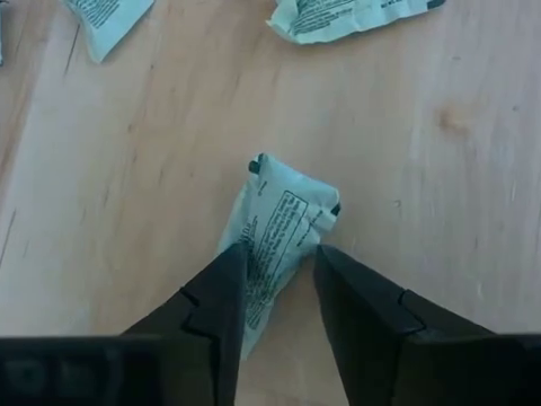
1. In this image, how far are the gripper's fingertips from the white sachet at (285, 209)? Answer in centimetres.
1.7 centimetres
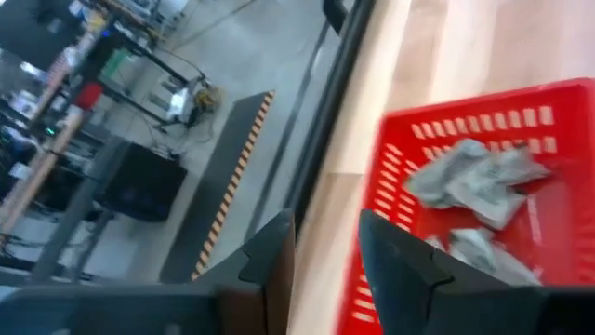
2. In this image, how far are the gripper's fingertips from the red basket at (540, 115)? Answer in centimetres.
14.1 centimetres
